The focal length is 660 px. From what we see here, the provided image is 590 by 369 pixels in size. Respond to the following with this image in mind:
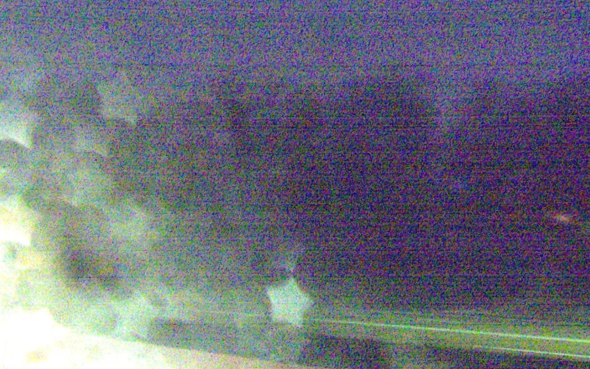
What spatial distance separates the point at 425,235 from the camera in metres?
41.1

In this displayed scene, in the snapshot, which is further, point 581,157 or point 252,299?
point 252,299

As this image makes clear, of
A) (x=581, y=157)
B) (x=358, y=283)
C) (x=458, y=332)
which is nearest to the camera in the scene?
(x=458, y=332)

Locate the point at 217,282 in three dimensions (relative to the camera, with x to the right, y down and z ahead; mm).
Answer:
(-6012, 7441, 51027)

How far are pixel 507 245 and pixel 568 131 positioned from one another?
8.25 meters

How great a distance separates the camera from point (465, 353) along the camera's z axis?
13367mm

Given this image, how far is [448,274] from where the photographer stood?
1512 inches

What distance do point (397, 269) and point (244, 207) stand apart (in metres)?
39.9

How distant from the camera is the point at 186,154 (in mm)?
73363

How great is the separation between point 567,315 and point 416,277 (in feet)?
40.2

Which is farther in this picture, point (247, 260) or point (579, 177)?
point (247, 260)

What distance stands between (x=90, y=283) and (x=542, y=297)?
1663 inches

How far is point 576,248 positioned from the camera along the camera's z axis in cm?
3496

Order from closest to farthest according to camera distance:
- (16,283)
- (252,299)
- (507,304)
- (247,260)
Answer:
(507,304) → (252,299) → (247,260) → (16,283)

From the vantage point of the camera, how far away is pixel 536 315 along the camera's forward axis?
2917 centimetres

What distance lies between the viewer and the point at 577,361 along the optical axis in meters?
13.0

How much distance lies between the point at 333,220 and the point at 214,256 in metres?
13.0

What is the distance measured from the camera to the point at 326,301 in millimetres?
41282

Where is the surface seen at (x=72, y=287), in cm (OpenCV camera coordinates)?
(-1992, 904, 5927)

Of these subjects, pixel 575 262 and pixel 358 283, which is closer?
pixel 575 262

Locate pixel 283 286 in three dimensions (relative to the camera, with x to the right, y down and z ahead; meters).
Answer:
(-0.79, 6.90, 45.73)

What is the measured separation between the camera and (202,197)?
247 ft

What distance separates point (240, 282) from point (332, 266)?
28.7ft
